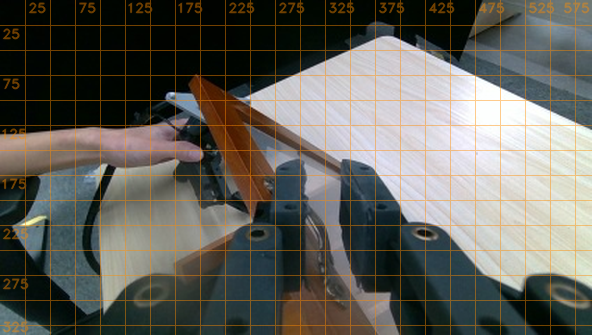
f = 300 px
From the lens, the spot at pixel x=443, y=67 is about 20.2 inches away.
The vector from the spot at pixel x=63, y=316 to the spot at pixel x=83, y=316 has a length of 1.4 inches.
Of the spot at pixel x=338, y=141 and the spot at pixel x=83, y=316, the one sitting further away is the spot at pixel x=83, y=316.
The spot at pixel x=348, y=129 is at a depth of 17.8 inches.
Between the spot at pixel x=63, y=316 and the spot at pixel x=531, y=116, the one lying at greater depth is the spot at pixel x=63, y=316.
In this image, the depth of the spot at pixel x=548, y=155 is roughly 14.3 inches.
